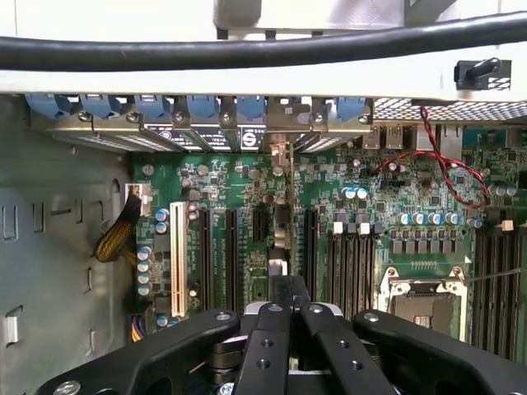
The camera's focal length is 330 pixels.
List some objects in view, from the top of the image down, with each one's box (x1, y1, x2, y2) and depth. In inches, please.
1. black toggle switch: [465, 58, 501, 80], 4.0 in
2. blue plastic clip: [26, 94, 72, 119], 4.9 in
3. blue plastic clip: [80, 95, 122, 119], 5.0 in
4. blue plastic clip: [134, 95, 170, 118], 5.0 in
5. blue plastic clip: [187, 95, 218, 118], 5.1 in
6. blue plastic clip: [237, 96, 265, 120], 5.2 in
7. blue plastic clip: [336, 97, 366, 122], 5.2 in
8. green motherboard: [133, 132, 527, 360], 10.3 in
9. black yellow cable bundle: [93, 194, 142, 263], 7.2 in
10. black yellow cable bundle: [131, 317, 145, 342], 8.8 in

